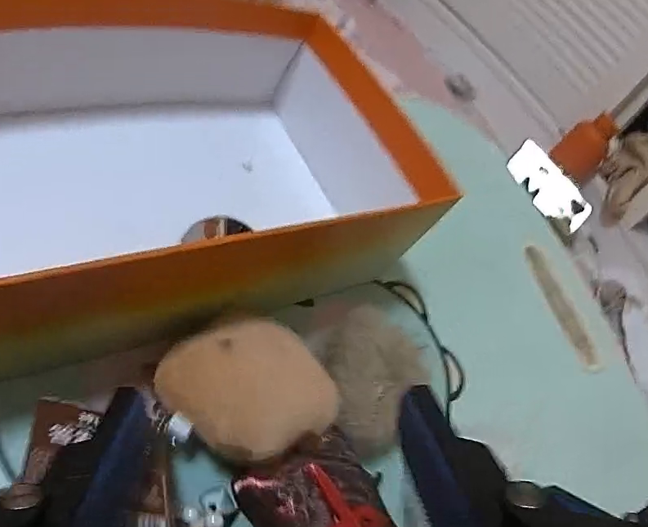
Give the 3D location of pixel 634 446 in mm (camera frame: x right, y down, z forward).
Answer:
(217, 123, 283)

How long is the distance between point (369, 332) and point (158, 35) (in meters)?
0.16

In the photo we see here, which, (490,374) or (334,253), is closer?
(334,253)

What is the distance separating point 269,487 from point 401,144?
150mm

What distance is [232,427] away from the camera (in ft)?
0.46

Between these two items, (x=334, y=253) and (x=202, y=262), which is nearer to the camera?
(x=202, y=262)

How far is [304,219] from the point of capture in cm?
24.2

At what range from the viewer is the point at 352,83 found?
0.23m

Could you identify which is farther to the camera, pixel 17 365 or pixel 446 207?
pixel 446 207

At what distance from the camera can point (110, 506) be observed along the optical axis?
80 mm

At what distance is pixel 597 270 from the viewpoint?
0.76m

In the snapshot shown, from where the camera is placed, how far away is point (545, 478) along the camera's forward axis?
228 mm

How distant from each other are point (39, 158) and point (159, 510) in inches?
6.02

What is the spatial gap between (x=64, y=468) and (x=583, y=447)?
0.28 meters

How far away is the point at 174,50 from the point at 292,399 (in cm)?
16.3

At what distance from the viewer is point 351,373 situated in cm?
17.1

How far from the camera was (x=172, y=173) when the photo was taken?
8.52 inches

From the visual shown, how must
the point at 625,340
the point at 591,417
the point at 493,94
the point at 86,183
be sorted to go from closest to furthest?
the point at 86,183
the point at 591,417
the point at 625,340
the point at 493,94

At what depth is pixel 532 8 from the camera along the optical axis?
2.605ft

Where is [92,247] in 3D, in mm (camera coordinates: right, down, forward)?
(-87, -6, 177)

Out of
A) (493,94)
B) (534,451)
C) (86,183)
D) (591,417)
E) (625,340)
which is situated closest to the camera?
(86,183)

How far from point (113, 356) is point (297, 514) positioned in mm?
82

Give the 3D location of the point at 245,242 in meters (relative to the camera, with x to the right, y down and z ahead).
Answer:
(-0.021, -0.006, 0.134)
